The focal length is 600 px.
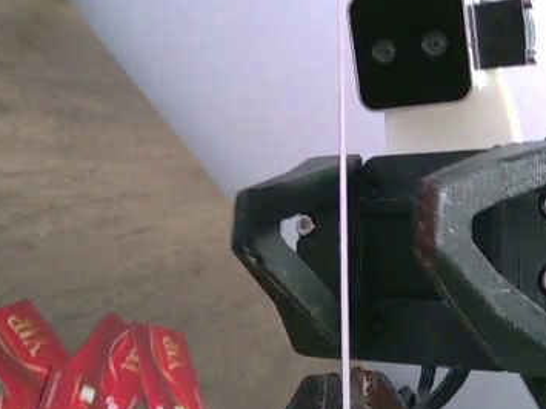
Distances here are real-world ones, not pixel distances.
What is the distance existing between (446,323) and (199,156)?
66.6 cm

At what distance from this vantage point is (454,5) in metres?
0.195

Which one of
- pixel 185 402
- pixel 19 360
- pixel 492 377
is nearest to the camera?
pixel 19 360

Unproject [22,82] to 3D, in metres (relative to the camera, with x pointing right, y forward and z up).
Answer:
(-0.238, 0.601, 0.117)

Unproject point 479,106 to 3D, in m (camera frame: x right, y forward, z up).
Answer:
(0.072, 0.203, 0.034)

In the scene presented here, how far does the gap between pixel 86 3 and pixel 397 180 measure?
795mm

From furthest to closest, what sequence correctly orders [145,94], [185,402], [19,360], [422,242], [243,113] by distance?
[145,94], [243,113], [185,402], [19,360], [422,242]

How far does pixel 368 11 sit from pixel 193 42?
641 mm

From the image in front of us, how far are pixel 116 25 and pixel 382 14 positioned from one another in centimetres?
72.6

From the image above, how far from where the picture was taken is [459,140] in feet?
0.690

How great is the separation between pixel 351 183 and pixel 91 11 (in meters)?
0.789

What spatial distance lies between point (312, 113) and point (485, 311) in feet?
2.102

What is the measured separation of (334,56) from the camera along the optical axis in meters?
0.741

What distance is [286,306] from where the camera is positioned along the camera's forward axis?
0.161 m

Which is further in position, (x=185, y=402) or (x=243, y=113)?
(x=243, y=113)

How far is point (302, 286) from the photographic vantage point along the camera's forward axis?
15.4cm

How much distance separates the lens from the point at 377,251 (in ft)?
0.649

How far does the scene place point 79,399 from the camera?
38.8 centimetres

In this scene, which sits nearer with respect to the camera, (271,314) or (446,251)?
(446,251)

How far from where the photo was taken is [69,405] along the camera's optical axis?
380 millimetres

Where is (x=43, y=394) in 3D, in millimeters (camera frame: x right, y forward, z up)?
(-134, 374, -112)

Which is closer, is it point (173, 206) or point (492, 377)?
point (173, 206)

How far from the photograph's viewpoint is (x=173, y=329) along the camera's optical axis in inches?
19.80
